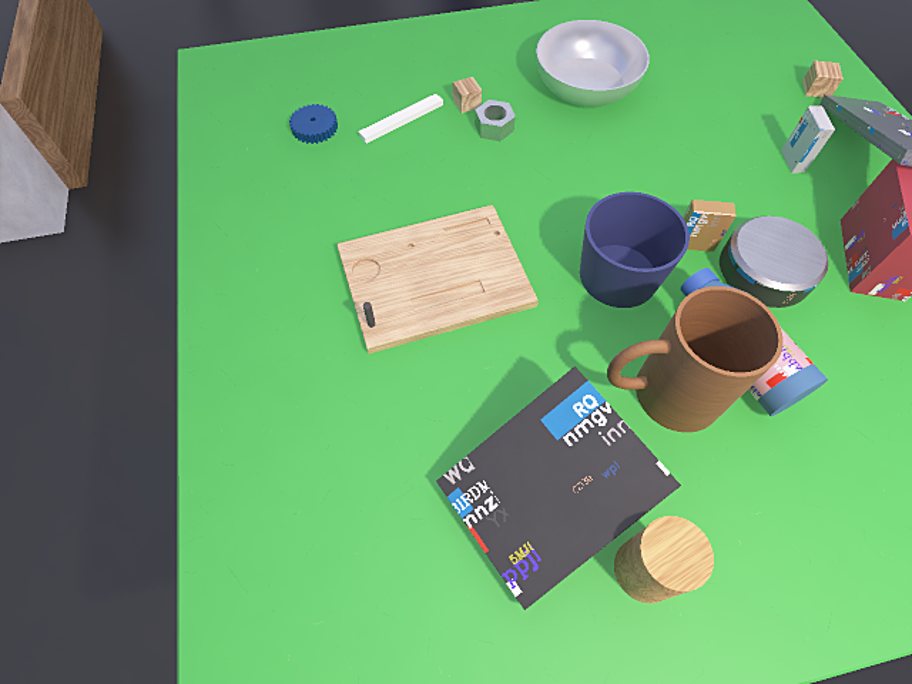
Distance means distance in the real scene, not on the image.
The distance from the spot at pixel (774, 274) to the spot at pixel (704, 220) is 3.0 inches.
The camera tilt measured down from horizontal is 61°.
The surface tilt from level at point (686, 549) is 0°.
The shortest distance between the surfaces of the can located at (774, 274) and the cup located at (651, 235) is 2.1 inches.
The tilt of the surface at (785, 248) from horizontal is 0°.
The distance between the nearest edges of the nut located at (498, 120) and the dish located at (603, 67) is 2.0 inches.
